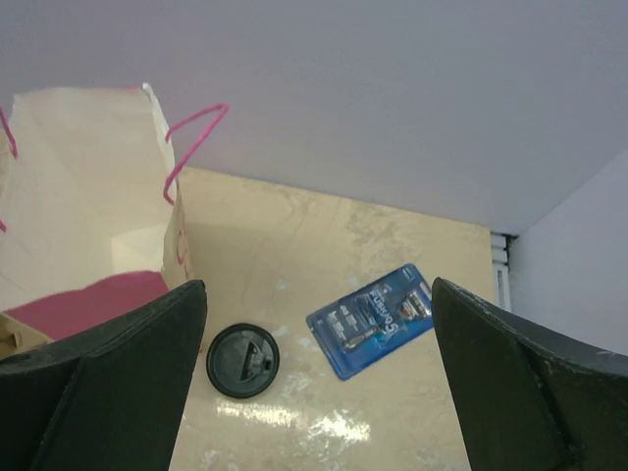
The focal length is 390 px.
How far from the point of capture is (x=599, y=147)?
1.634 feet

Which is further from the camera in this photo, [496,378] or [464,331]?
[464,331]

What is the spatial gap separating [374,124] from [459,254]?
0.271 meters

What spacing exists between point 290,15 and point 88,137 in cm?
25.0

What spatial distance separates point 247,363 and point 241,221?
23.1cm

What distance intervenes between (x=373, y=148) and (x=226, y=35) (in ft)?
0.801

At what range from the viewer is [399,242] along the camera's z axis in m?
0.642

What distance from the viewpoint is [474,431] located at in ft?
0.353

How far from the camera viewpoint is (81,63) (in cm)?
50.6

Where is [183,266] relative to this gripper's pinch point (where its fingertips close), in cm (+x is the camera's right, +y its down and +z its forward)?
(-13.3, 0.7, 22.8)

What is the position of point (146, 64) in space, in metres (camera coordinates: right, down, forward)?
(-0.226, -0.229, 0.494)

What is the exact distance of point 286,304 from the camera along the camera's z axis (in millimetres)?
567

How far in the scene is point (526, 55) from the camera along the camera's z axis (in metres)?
0.410

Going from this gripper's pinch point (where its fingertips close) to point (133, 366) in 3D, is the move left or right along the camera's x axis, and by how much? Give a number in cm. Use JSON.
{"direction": "left", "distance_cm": 4.4}

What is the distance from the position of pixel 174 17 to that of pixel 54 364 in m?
0.473

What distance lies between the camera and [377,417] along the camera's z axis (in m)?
0.510

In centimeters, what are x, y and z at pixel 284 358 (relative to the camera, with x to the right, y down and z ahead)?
(-5.2, 16.1, 53.1)

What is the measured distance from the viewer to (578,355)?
0.244ft

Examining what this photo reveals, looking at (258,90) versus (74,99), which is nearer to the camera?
(74,99)

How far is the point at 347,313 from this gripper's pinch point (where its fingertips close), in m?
0.432

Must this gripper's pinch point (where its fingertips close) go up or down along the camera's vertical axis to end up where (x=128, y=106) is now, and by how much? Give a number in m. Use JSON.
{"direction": "up", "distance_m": 0.153}

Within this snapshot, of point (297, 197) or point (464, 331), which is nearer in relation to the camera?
point (464, 331)

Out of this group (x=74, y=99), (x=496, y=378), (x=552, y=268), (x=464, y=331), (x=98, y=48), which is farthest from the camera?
(x=552, y=268)

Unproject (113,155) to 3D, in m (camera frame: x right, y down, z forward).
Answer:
(-0.236, -0.097, 0.433)

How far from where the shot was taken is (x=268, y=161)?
62.2cm

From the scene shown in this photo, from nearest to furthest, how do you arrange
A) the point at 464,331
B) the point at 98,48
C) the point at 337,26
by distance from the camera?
the point at 464,331 → the point at 337,26 → the point at 98,48

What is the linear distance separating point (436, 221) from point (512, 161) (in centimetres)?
16.8
